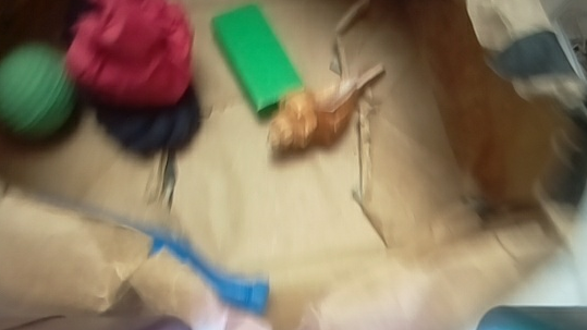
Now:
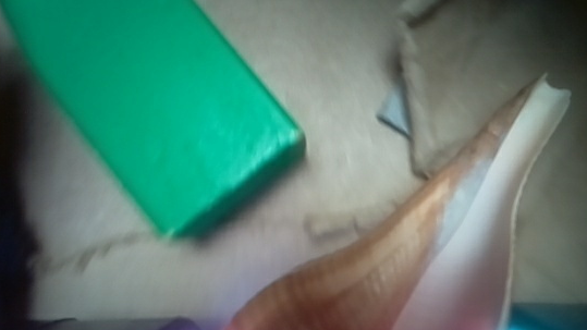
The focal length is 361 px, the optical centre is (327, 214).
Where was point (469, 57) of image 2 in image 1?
[362, 43]
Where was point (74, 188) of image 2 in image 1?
[220, 82]
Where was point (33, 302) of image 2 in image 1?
[202, 120]
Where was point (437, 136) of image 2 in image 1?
[350, 70]
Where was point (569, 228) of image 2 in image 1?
[400, 103]
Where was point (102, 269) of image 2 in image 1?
[230, 109]
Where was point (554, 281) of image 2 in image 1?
[394, 122]
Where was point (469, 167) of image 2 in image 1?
[359, 78]
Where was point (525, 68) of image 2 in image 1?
[384, 47]
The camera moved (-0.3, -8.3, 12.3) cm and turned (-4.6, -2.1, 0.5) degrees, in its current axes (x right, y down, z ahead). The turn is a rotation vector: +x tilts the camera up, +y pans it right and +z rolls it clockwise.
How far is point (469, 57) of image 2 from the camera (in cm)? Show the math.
In image 1: (362, 43)
Lens distortion: small
With the camera's turn undone = (362, 43) rotated by (4.6, 2.1, -0.5) degrees = (376, 5)
Disparity in x = 376 - 469 = -93 px
Pixels from centre = 376 - 327 = 49 px
Depth = (focal length * move right - pixels from centre * move ahead) / disparity = (361 * (-0.3) - 49 * 12.3) / (-93) = (-108.3 - 602.7) / (-93) = -711 / (-93) = 7.6 cm
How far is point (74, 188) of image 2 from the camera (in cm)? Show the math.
In image 1: (220, 82)
Lens distortion: too large to triangulate
Estimated depth ~ 6.8 cm
